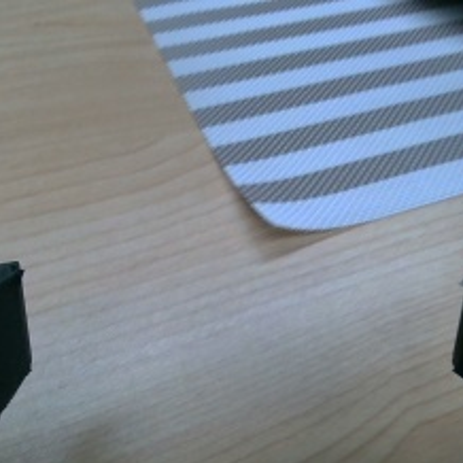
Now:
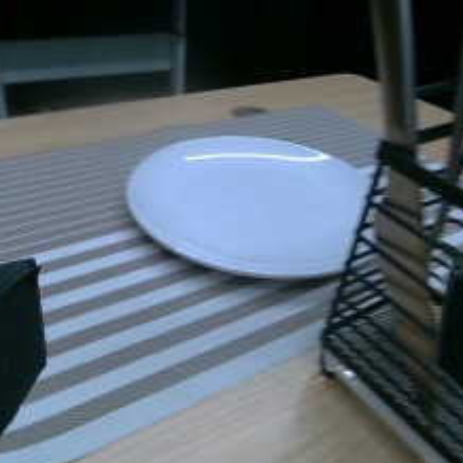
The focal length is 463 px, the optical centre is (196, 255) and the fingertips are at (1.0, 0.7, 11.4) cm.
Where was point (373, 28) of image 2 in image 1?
out of view
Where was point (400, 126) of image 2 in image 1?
out of view
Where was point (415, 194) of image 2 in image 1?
out of view
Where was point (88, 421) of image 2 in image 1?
[375, 180]
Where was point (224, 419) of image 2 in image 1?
out of view
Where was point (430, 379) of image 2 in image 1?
out of view
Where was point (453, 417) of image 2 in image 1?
out of view
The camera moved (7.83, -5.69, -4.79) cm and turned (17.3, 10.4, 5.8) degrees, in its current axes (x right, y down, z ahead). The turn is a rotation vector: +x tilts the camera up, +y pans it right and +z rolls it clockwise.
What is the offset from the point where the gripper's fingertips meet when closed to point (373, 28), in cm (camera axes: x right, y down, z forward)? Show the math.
Match in image 1: out of view, so can't triangulate
Depth by eye ~ 15.4 cm
Right of the camera ~ 5.9 cm
Down from the camera ~ -7.7 cm
Offset = (right, down, depth) - fingertips = (5.9, -7.7, 15.4) - (1.0, 0.7, 11.4) = (4.9, -8.4, 4.0) cm
Would closing now pinch that exact spot? no
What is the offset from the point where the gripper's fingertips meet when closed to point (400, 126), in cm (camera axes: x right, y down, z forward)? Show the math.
Match in image 1: out of view, so can't triangulate
Depth by eye ~ 16.0 cm
Right of the camera = (x - centre x) * depth / focal length = (400 - 196) * 16.0 / 463 = 7.0 cm
Down from the camera = (y - centre y) * depth / focal length = (126 - 255) * 16.0 / 463 = -4.5 cm
Offset = (right, down, depth) - fingertips = (7.0, -4.5, 16.0) - (1.0, 0.7, 11.4) = (6.0, -5.2, 4.6) cm
Would closing now pinch that exact spot? no
